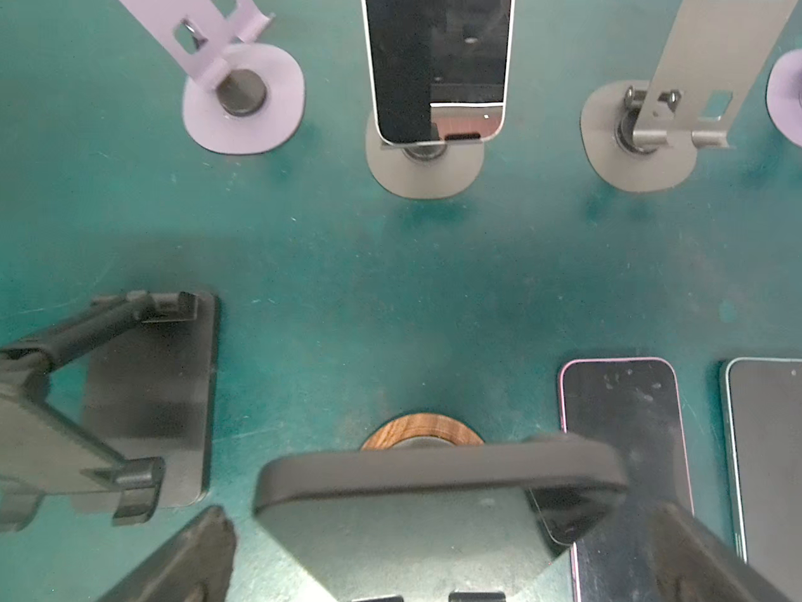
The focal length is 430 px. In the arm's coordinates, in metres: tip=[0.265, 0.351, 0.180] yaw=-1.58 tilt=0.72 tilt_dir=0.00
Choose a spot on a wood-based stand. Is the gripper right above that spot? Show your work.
Wood-based stand: at (421, 432)
Spot straight below the gripper: (440, 451)
Error right in the image ≈ -0.011 m
Error up in the image ≈ 0.010 m
Image right, in the arm's axes = (cos(yaw), sin(yaw)) = (cos(-1.58), sin(-1.58)) = (-0.009, -1.000)
Image up, in the arm's axes = (-sin(yaw), cos(yaw)) = (1.000, -0.009)
Move = error right · image right + error up · image up = -0.011 · (-0.009, -1.000) + 0.010 · (1.000, -0.009) = (0.010, 0.011) m
Target = tip + move = (0.265, 0.351) + (0.010, 0.011) = (0.275, 0.362) m
Length of the move = √(0.010² + 0.011²) = 0.015 m
Lined up (within 0.02 m)? 0.015 < 0.02, so yes
